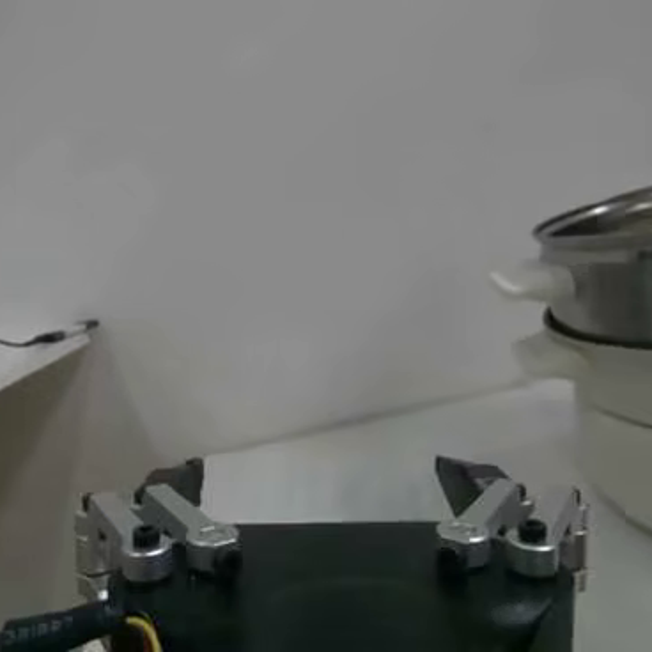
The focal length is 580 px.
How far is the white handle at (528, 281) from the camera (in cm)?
41.7
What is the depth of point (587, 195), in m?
0.696
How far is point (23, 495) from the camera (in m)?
0.860
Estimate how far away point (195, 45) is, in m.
0.707
